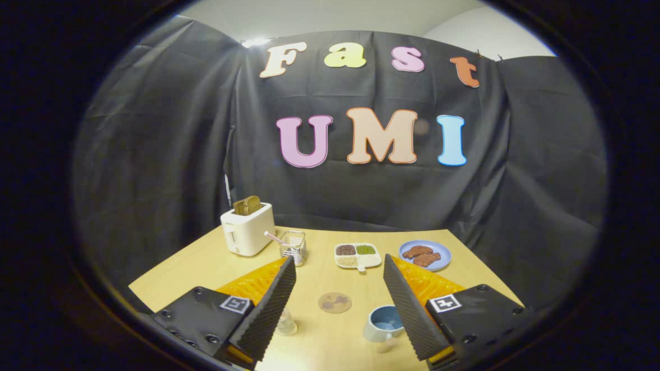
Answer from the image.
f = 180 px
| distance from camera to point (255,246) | 56.4 cm |
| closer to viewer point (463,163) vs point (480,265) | Point (480,265) |
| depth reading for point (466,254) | 50.2 cm |
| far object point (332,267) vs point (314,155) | Point (314,155) |
